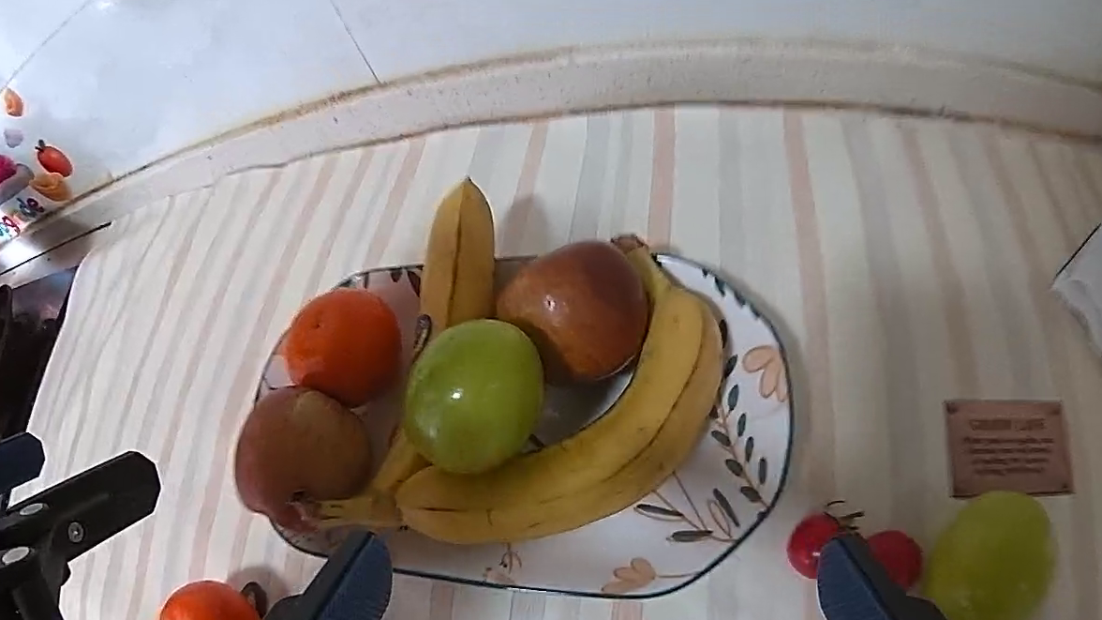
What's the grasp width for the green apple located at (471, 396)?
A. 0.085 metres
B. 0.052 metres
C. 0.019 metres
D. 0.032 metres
B
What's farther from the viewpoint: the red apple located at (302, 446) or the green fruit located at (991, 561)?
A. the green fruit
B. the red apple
B
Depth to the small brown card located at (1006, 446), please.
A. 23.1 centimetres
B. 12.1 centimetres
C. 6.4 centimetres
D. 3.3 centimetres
A
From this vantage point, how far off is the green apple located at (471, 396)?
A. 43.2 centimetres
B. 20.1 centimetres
B
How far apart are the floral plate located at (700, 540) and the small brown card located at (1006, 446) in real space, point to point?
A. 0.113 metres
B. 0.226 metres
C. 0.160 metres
C
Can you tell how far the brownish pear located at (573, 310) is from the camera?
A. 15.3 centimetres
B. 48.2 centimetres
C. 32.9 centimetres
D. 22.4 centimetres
D
